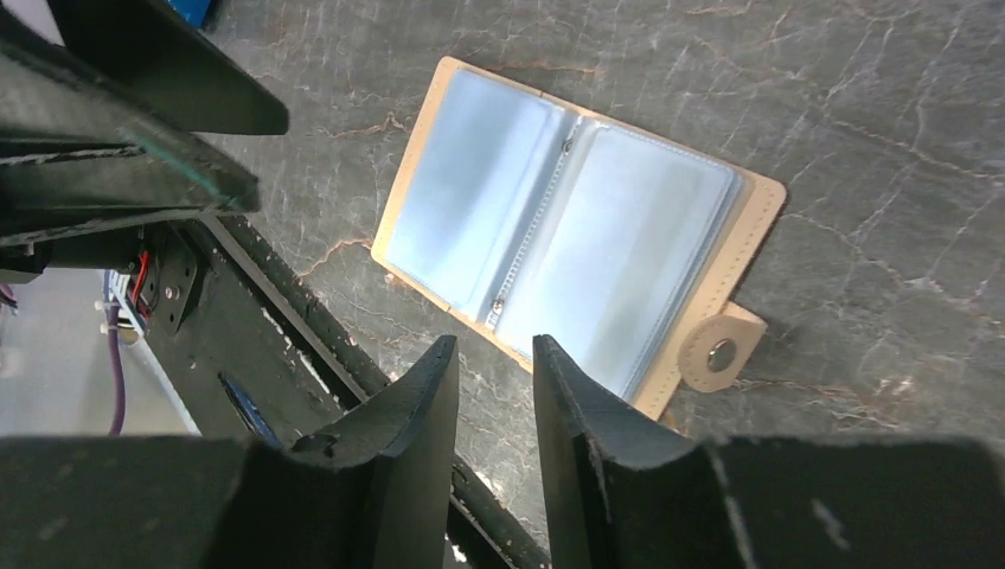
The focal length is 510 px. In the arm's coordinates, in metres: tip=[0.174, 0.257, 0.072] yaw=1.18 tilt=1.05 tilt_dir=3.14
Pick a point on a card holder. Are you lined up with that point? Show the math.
Card holder: pixel (559, 224)
Going straight down, the gripper lands at: (577, 337)
Error right in the image ≈ -0.007 m
Error up in the image ≈ 0.044 m
Image right, in the arm's axes = (cos(yaw), sin(yaw)) = (cos(1.18), sin(1.18)) = (0.381, 0.925)
Image up, in the arm's axes = (-sin(yaw), cos(yaw)) = (-0.925, 0.381)
Move = error right × image right + error up × image up = -0.007 × (0.381, 0.925) + 0.044 × (-0.925, 0.381) = (-0.043, 0.010) m
Goal = tip + move = (0.174, 0.257) + (-0.043, 0.010) = (0.131, 0.267) m
Distance to move = √((-0.043)² + 0.010²) = 0.044 m
Lined up (within 0.02 m)? 0.044 ≥ 0.02, so no
